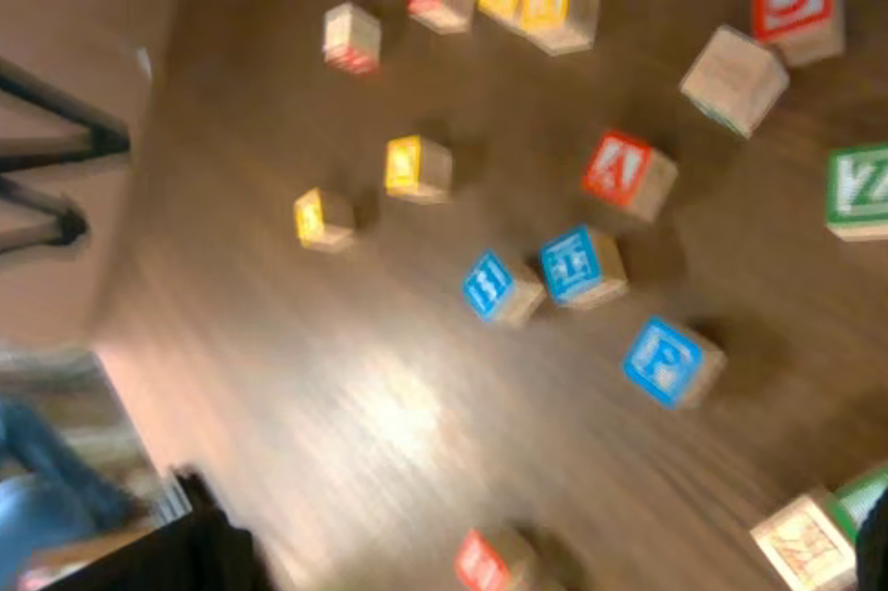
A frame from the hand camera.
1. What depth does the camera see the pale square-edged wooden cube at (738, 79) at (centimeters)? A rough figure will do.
26 cm
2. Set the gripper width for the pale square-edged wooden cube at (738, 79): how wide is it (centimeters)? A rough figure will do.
4 cm
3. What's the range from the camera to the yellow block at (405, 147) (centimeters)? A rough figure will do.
39 cm
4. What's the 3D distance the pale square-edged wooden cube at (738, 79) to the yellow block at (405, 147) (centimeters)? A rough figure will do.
21 cm
